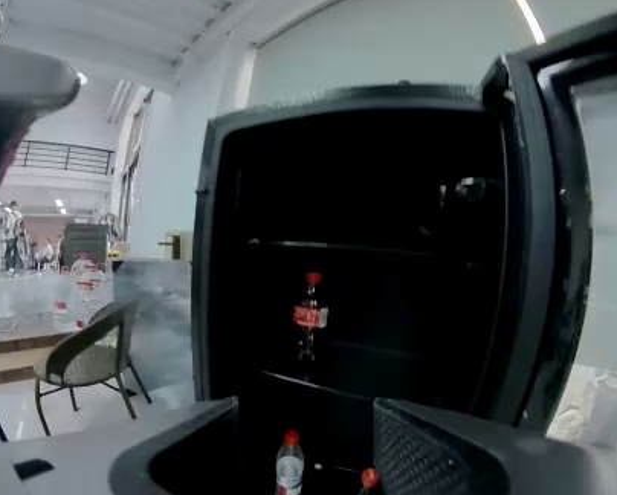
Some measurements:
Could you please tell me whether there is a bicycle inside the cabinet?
No, there is no bicycle inside the cabinet.
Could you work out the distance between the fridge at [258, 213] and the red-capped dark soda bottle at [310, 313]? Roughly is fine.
around 19 cm
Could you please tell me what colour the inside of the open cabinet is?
Black
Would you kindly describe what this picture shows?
A gripper is in front of an open, dark fridge-like cabinet holding a few bottles, with a chair and more bottles on a table in the bright room to the left.
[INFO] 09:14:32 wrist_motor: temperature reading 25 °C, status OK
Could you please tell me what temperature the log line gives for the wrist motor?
The log line gives a wrist motor temperature of 25 °C.
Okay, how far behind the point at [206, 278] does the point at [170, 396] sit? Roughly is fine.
around 83 cm
